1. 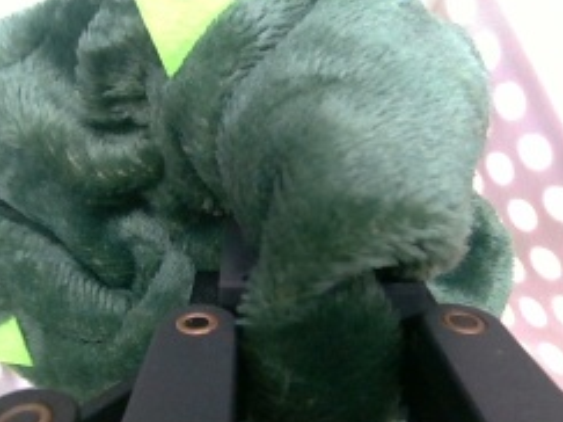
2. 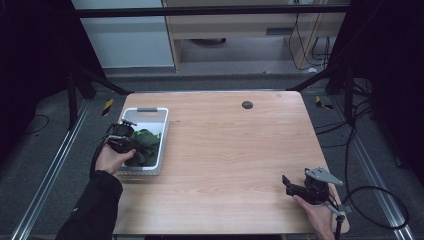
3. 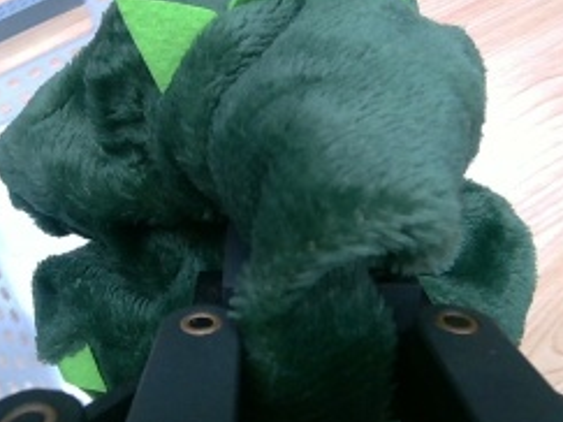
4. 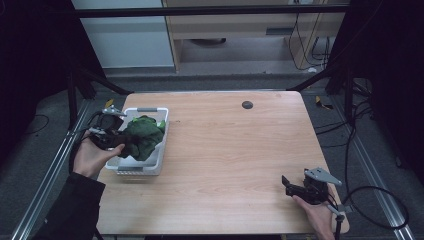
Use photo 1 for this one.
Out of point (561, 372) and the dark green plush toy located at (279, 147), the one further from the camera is point (561, 372).
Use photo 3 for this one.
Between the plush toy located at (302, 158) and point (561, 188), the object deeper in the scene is point (561, 188).
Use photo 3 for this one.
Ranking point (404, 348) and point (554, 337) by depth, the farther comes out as point (554, 337).
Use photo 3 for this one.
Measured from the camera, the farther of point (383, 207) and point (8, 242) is point (8, 242).
